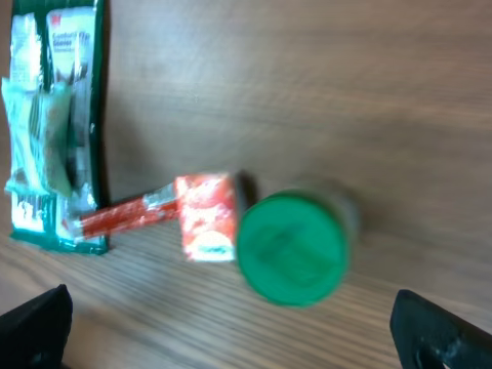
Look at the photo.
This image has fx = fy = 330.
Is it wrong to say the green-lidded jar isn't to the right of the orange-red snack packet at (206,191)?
Yes
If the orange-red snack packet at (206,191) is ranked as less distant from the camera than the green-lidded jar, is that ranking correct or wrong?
Wrong
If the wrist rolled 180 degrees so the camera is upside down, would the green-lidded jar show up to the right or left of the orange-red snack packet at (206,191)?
Left
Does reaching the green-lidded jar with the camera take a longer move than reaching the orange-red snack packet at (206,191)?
No
